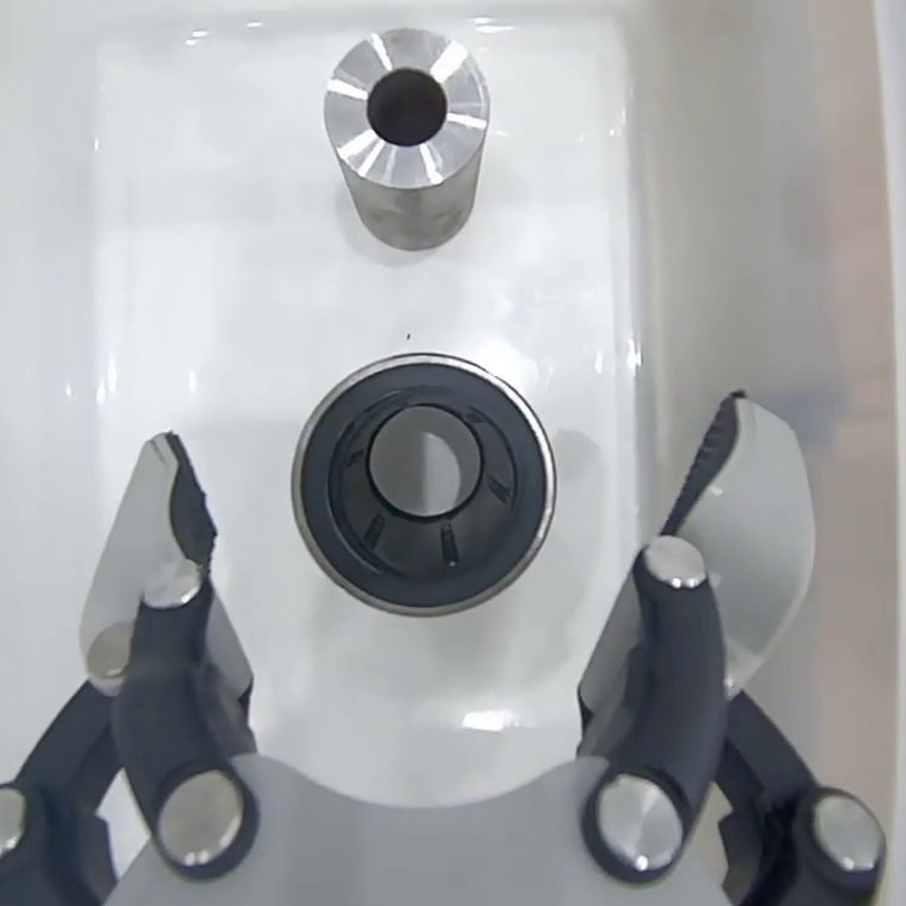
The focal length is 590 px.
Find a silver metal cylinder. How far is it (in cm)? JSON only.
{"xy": [408, 141], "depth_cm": 13.7}
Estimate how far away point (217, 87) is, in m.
0.183
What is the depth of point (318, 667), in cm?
18.2
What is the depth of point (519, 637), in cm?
18.3
